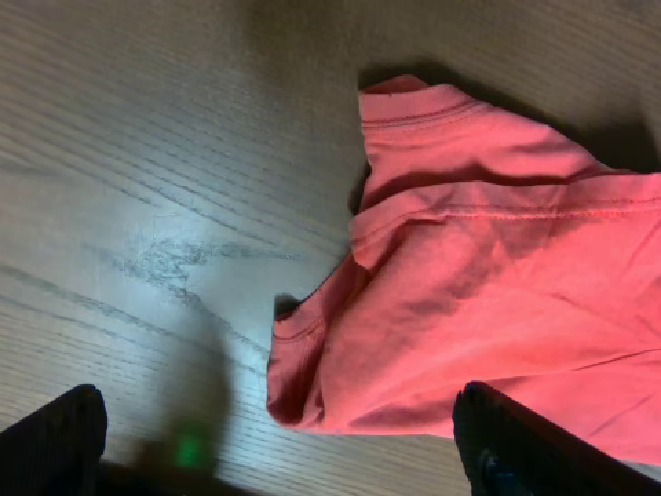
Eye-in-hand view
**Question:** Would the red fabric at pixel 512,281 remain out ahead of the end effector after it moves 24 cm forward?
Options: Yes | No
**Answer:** No

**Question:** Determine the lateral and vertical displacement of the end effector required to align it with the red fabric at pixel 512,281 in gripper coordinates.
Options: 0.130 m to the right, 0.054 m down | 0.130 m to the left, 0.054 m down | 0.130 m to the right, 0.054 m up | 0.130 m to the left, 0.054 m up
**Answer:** 0.130 m to the right, 0.054 m down

